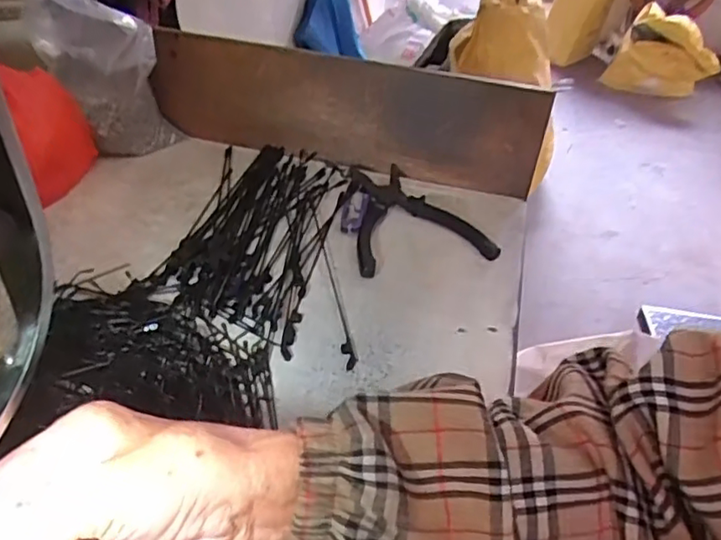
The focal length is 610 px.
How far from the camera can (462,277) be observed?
0.51 m

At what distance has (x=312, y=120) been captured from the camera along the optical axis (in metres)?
0.64

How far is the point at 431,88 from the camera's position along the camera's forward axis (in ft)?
1.97

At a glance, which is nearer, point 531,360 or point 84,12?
point 84,12

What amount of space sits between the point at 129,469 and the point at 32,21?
490mm

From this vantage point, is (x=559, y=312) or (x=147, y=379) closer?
(x=147, y=379)

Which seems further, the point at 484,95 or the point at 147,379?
the point at 484,95

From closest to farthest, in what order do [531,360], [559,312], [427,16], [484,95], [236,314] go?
[236,314] → [484,95] → [531,360] → [559,312] → [427,16]

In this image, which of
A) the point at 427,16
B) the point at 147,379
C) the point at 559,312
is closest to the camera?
the point at 147,379

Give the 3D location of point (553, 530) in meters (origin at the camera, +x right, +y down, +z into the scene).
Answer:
(0.088, 0.119, 0.279)

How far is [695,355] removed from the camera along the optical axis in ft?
0.92

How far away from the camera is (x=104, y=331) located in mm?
415

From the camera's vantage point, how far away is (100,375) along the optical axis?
0.39 meters

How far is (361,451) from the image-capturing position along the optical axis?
25.6 centimetres

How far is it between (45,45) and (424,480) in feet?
1.76

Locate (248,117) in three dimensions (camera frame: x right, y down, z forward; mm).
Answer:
(-120, -163, 656)

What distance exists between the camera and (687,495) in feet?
0.84

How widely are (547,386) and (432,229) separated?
0.817ft

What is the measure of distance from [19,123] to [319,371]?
14.03 inches

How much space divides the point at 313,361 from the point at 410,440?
16.3 centimetres

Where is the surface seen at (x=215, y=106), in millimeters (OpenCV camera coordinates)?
(-157, -176, 663)

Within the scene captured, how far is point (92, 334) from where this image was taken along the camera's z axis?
1.353 feet
